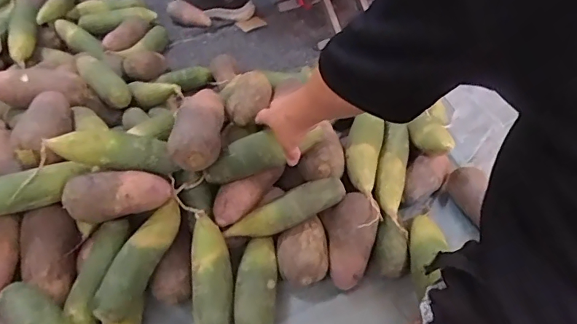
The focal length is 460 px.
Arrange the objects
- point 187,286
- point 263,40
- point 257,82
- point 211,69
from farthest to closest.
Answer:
point 263,40 > point 211,69 > point 257,82 > point 187,286

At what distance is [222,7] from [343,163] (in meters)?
0.768

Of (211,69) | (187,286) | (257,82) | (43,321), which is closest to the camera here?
(43,321)

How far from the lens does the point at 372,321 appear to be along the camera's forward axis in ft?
2.212

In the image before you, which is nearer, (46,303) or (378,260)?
(46,303)

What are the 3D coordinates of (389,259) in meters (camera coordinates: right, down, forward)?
(0.156, 0.151, 0.715)

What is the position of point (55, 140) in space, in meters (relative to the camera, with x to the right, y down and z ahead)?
(-0.328, -0.030, 0.662)

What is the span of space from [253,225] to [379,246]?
0.199m

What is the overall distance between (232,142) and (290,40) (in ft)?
2.014

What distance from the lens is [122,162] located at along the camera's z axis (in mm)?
688

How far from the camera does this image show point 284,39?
4.177ft

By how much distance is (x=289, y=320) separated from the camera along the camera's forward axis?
0.682 m

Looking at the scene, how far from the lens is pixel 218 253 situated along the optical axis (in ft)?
2.213

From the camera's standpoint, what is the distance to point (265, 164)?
72.1 centimetres

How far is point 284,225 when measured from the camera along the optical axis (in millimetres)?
733

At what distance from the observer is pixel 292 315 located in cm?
68.6

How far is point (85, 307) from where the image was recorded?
658 mm

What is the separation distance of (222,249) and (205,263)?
0.101 feet

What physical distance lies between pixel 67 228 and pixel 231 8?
835 millimetres

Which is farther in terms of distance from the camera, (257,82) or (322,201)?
(257,82)

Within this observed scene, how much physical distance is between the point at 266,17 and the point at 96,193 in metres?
0.876

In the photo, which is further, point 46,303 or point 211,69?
point 211,69

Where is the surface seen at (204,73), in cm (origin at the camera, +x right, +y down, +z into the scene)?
(-19.9, -20.9, 110.5)
